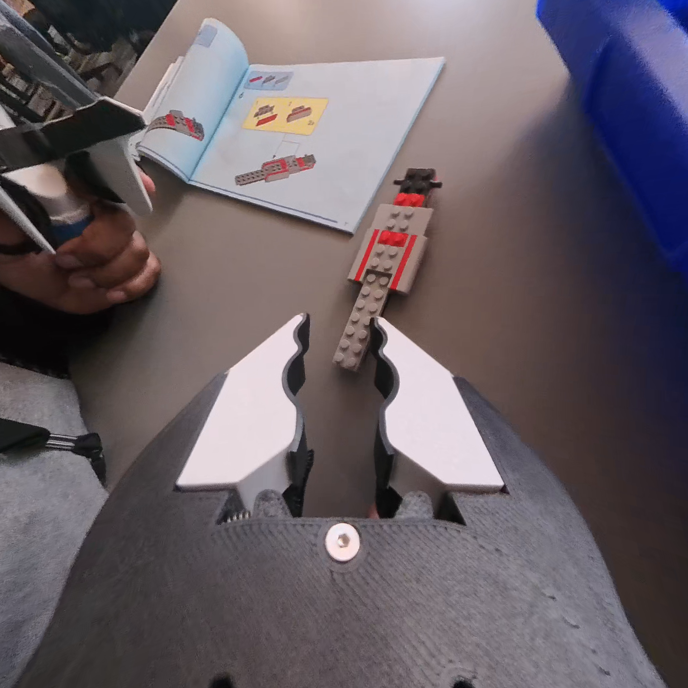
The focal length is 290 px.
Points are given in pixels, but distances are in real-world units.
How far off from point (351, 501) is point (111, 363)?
25.1 cm

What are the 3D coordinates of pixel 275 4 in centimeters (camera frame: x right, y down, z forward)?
(-6.7, -33.1, 28.2)

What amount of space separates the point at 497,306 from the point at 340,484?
0.394ft

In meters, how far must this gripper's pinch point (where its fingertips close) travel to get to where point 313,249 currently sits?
0.067

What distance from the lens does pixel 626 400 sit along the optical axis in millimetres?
113

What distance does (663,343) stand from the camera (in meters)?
0.112

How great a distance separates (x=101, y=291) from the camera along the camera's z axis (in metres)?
0.230

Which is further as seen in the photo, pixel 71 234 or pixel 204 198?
pixel 204 198

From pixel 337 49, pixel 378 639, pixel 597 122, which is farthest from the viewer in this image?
pixel 337 49

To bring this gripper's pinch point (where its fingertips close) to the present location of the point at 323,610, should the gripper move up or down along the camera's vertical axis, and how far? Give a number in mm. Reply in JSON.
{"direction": "down", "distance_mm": 54}

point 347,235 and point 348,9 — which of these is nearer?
point 347,235

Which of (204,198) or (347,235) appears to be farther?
(204,198)

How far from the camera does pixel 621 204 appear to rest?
0.128 m

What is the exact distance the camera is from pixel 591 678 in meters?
0.038

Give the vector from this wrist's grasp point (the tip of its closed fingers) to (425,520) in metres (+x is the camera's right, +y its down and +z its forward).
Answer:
(0.017, 0.050, -0.096)

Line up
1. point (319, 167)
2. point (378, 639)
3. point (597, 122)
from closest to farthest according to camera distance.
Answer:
point (378, 639) < point (597, 122) < point (319, 167)

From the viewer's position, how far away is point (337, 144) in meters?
0.206

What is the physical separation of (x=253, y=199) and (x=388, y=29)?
156 mm

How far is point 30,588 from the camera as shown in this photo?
166mm

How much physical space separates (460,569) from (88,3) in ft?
9.867

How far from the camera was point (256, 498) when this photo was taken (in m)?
0.060

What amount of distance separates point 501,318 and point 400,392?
81 mm

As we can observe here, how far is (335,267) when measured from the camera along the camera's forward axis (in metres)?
0.184

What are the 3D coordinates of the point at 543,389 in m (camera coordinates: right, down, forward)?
(0.086, 0.020, 0.125)

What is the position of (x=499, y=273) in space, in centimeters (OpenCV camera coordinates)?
(7.7, -3.5, 14.3)

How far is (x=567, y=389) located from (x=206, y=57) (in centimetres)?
35.9

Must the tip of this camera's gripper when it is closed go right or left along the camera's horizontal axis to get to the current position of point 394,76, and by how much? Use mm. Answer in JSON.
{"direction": "right", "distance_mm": 36}
